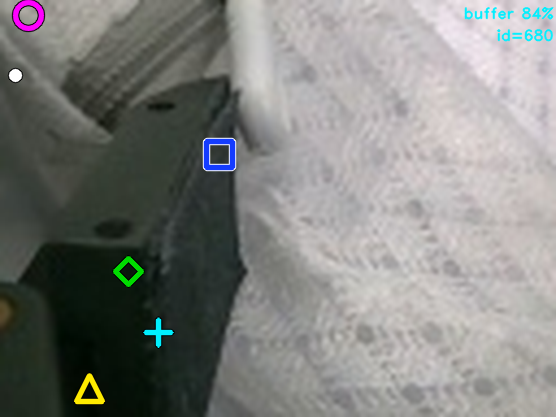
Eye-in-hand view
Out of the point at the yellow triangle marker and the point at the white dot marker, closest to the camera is the point at the yellow triangle marker.
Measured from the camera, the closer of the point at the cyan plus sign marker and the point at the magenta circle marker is the point at the cyan plus sign marker.
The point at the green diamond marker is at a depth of 73 mm.
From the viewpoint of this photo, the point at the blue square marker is 93 mm away.
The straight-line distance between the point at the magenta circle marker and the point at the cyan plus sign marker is 53 mm.
